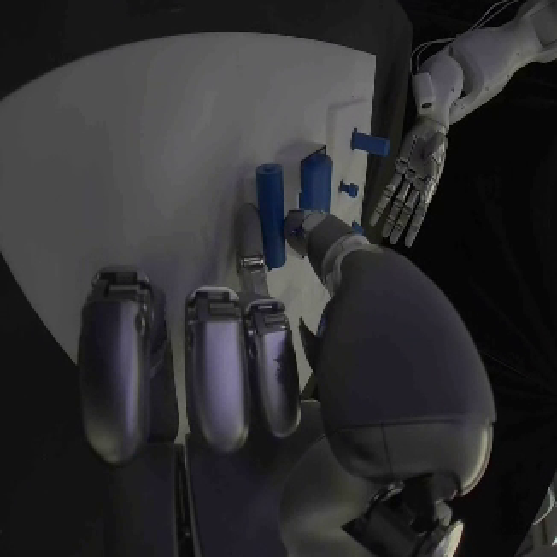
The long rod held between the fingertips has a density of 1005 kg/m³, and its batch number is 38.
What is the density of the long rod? 1005 kg/m³
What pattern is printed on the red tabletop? The tabletop is plain white, not red.
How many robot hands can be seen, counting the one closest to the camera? Two
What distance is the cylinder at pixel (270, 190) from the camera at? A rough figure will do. The cylinder at pixel (270, 190) sits about 0.12 meters away.
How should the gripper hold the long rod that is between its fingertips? Pinch it gently across its sides.
